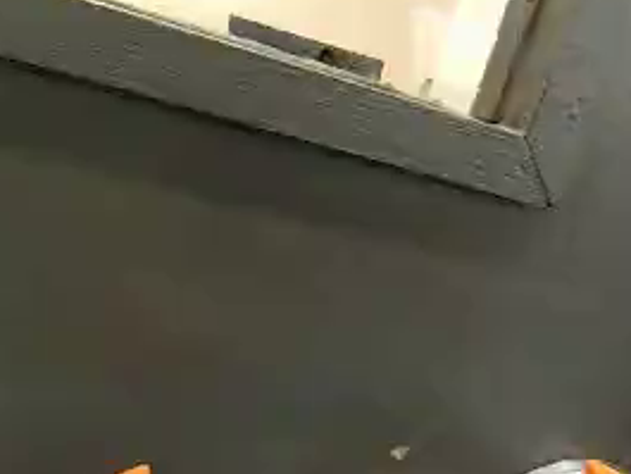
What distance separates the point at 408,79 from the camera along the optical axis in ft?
0.628

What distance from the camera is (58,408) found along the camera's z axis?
7.97 inches

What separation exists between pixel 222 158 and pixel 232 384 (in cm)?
8.0

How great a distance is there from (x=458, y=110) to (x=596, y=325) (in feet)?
0.321

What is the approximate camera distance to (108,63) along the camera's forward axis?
0.567ft

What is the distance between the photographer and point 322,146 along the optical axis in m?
0.189

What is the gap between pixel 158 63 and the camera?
6.83 inches

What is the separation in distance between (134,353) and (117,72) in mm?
90

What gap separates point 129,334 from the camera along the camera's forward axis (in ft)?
0.650

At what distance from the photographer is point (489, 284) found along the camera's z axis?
20.4cm

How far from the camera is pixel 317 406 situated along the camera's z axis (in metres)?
0.211

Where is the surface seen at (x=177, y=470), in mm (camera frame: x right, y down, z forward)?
(-55, 91, 212)

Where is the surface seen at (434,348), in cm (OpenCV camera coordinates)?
(4.5, 4.2, 20.9)

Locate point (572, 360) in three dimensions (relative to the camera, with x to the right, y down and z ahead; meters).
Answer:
(0.102, 0.049, 0.214)

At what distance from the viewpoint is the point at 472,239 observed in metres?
0.199

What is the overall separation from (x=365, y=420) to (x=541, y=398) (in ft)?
0.240

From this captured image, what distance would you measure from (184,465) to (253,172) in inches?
4.52

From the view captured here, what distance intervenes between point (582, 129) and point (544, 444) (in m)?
0.127
